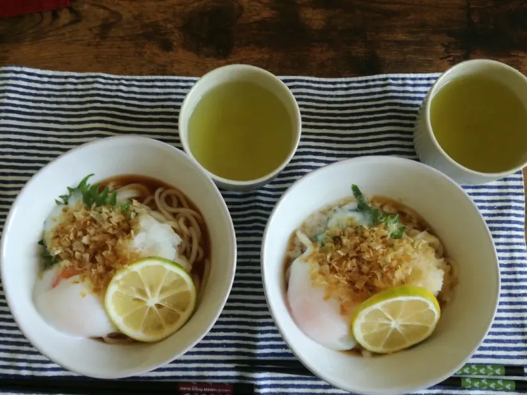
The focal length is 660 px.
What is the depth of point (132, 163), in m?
0.47
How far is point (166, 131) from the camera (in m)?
0.52
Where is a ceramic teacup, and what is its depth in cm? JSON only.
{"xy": [519, 88], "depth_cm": 49.5}
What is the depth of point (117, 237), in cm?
45.7
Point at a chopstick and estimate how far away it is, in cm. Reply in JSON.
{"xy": [449, 382], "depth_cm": 48.0}
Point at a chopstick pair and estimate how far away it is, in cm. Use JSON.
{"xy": [121, 389], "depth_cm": 47.8}
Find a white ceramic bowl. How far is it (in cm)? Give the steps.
Position in the image: (31, 230)
Endpoints: (64, 367), (161, 143)
Apparent span = √((161 − 64)² + (367 − 143)²) = 244 px
True span ≈ 16.3 cm
Depth = focal length × true span / apparent span = 660 × 16.3 / 244 = 44.1 cm
